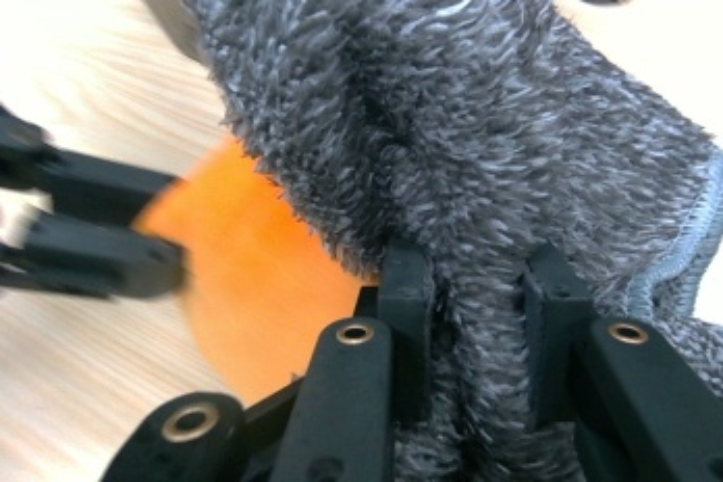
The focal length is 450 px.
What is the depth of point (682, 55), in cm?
29.7
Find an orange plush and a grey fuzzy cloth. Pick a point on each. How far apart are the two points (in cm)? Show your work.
Orange plush: at (225, 208), depth ≈ 12.4 cm
Grey fuzzy cloth: at (443, 123), depth ≈ 8.3 cm
Difference across the image ≈ 6.0 cm
Depth difference = 12.4 - 8.3 = 4.1 cm
Total distance = √(difference across the image² + depth difference²) = √(6.0² + 4.1²) = 7.3 cm
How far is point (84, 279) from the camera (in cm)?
11.7
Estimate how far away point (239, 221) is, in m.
0.124
